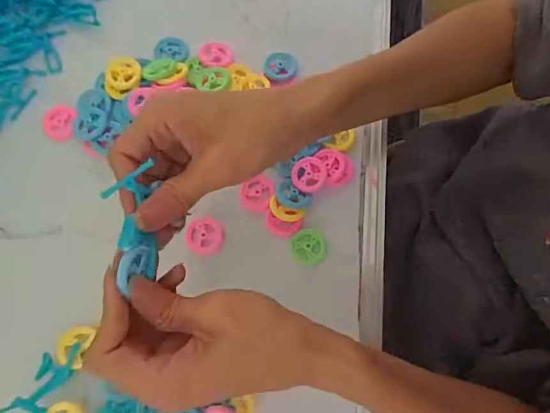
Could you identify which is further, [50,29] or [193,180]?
[50,29]

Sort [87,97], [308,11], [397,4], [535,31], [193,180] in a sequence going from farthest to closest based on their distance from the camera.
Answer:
[397,4], [308,11], [87,97], [535,31], [193,180]

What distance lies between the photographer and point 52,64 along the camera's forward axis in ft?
1.311

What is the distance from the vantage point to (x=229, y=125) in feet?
0.794

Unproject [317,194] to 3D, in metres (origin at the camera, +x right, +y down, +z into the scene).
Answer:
(0.035, -0.010, 0.353)

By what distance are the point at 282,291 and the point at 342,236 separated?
0.066m

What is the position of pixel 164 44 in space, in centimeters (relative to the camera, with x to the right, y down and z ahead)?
(-10.0, -14.7, 40.0)

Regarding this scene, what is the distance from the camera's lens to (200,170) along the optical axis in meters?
0.241

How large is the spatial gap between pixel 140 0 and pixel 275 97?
0.251 m

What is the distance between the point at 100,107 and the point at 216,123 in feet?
0.600

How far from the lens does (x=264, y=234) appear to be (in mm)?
356

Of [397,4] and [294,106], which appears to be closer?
[294,106]

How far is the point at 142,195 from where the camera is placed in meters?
0.242

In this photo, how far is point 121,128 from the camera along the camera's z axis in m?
0.366

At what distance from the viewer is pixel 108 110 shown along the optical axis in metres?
0.379

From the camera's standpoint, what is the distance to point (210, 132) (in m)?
0.241

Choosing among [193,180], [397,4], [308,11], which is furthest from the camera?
[397,4]

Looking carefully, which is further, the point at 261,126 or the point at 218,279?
the point at 218,279

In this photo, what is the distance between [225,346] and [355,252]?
16.3cm

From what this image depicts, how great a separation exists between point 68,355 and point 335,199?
9.10 inches

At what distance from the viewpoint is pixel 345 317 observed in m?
0.334

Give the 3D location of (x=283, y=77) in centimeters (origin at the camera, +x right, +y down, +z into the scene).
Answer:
(0.8, -11.5, 38.4)

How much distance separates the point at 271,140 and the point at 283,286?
5.59 inches
